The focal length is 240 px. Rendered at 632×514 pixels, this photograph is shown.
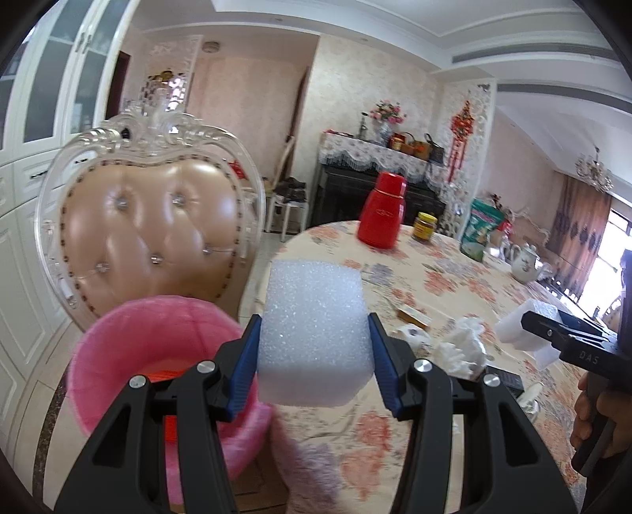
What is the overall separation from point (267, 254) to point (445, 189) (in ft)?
7.36

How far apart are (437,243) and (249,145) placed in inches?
138.40

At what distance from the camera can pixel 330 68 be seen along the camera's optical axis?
7.095 feet

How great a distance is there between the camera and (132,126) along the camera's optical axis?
33.7 cm

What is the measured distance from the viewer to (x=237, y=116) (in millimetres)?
3296

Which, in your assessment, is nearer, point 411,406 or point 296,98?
point 411,406

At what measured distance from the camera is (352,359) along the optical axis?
10.2cm

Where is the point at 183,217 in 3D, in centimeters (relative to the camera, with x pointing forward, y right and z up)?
(44.0, -26.8, 8.7)

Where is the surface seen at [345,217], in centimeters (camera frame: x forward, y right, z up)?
(256.3, 33.2, 45.8)

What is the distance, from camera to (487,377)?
0.06m

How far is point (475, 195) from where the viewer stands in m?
2.16

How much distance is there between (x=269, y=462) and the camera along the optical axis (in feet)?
0.63

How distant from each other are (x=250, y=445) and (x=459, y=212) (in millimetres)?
2911

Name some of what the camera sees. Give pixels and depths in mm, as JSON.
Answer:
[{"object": "white foam block", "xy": [311, 336], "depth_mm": 108}]

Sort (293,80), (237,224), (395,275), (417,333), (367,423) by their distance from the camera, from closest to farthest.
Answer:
(367,423), (417,333), (237,224), (395,275), (293,80)

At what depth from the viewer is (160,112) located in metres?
0.37

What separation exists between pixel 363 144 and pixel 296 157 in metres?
0.76

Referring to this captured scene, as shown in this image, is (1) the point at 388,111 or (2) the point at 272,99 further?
(2) the point at 272,99
